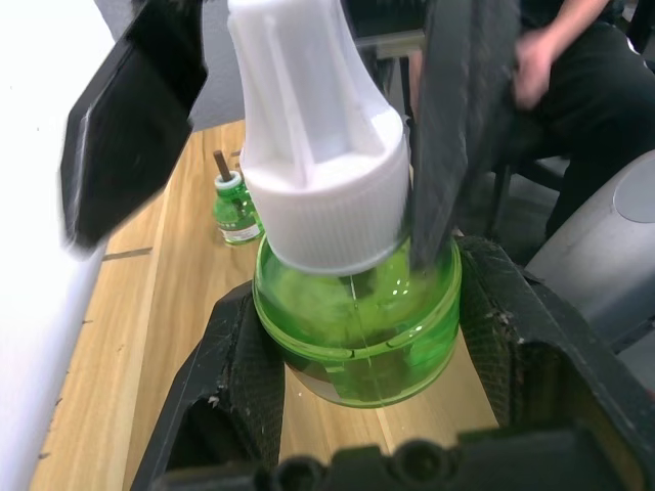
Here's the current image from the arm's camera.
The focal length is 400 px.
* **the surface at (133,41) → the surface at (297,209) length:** 7 cm.
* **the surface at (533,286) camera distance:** 7 cm.
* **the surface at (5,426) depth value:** 24 cm.
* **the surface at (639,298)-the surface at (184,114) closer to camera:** The surface at (184,114).
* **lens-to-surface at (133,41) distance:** 9 cm.
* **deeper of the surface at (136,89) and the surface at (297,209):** The surface at (136,89).
